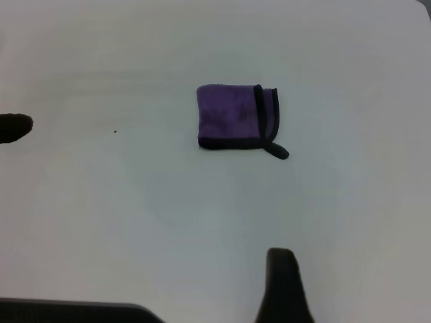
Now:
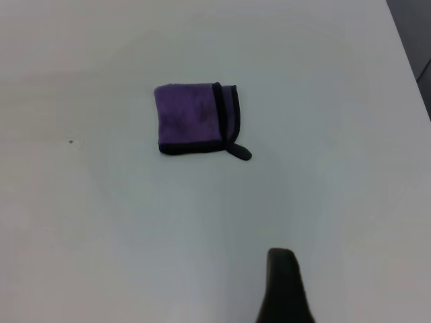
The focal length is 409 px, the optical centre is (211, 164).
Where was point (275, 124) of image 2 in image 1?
[314, 127]
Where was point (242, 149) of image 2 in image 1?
[279, 148]
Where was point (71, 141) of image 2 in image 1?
[115, 131]
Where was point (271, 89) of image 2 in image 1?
[311, 94]
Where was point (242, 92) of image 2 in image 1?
[282, 95]
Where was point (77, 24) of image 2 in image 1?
[128, 28]
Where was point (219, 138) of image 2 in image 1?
[257, 136]
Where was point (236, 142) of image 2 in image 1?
[274, 141]
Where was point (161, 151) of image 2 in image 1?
[200, 145]
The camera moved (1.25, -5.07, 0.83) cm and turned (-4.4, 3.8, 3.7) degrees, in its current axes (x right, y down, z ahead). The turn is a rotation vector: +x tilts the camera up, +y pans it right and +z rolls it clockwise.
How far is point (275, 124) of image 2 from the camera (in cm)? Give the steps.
Match in image 1: (314, 127)
Lens distortion: small
With the camera's turn undone = (314, 127) rotated by (4.4, -3.8, -3.7) degrees = (283, 90)
Shift in y = 90 - 124 = -34 px
Pixels from centre = 90 - 164 = -74 px
Depth = (focal length * move down - pixels from centre * move ahead) / shift = (409 * (-5.07) - (-74) * 0.83) / (-34) = (-2073.63 - (-61.42)) / (-34) = -2012.21 / (-34) = 59.2 cm
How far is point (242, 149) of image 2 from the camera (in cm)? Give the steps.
Match in image 1: (279, 148)
Lens distortion: small
With the camera's turn undone = (279, 148) rotated by (4.4, -3.8, -3.7) degrees = (250, 113)
Shift in y = 113 - 149 = -36 px
Pixels from centre = 113 - 164 = -51 px
Depth = (focal length * move down - pixels from centre * move ahead) / shift = (409 * (-5.07) - (-51) * 0.83) / (-36) = (-2073.63 - (-42.33)) / (-36) = -2031.3 / (-36) = 56.4 cm
